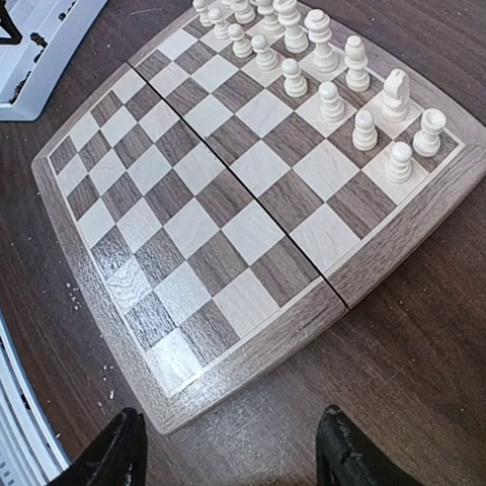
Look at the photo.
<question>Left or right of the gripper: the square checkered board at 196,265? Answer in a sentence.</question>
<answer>From the hand's current position, the square checkered board at 196,265 is to the left.</answer>
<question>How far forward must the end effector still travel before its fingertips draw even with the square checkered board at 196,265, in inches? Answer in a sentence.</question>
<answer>The square checkered board at 196,265 lies ahead of the gripper tips, along the gripper axis, by 5.0 inches.</answer>
